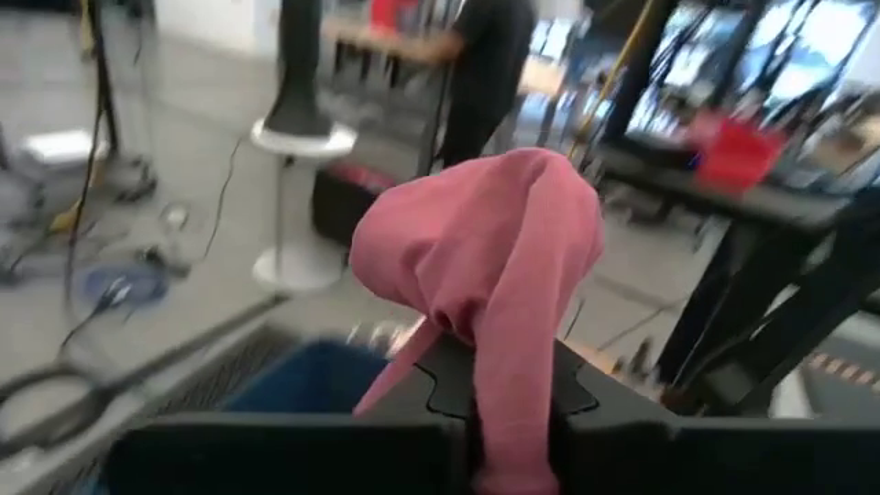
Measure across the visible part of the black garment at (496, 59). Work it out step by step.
Physical size ≈ 34.5 cm
Edge pixels: (457, 59), (525, 60)
Apparent size = √((525 - 457)² + (60 - 59)²) = 68 px
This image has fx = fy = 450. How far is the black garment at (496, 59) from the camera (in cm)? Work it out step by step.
Distance from the camera = focal length × physical size / apparent size = 450 × 34.5 / 68 = 228.3 cm
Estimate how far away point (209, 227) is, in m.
2.262
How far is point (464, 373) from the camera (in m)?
0.071
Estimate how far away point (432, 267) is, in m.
0.096
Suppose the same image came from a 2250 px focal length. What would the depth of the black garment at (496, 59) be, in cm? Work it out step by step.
Distance from the camera = focal length × physical size / apparent size = 2250 × 34.5 / 68 = 1141.5 cm
